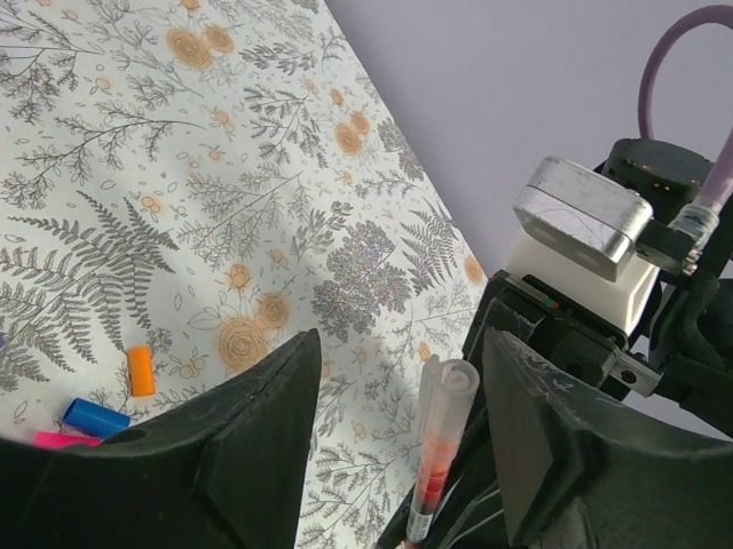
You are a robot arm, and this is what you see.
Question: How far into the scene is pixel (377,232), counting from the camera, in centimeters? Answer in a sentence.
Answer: Along the camera's viewing axis, pixel (377,232) is 53.7 centimeters out.

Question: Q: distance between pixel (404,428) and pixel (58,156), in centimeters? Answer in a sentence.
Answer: The distance of pixel (404,428) from pixel (58,156) is about 35.1 centimeters.

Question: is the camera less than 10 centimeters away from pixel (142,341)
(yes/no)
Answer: no

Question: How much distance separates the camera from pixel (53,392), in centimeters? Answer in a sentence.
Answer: The distance between the lens and pixel (53,392) is 29.0 centimeters.

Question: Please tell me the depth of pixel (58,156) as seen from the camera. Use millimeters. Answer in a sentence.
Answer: In this image, the depth of pixel (58,156) is roughly 337 millimeters.

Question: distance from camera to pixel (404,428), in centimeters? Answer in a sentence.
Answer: Along the camera's viewing axis, pixel (404,428) is 46.8 centimeters out.

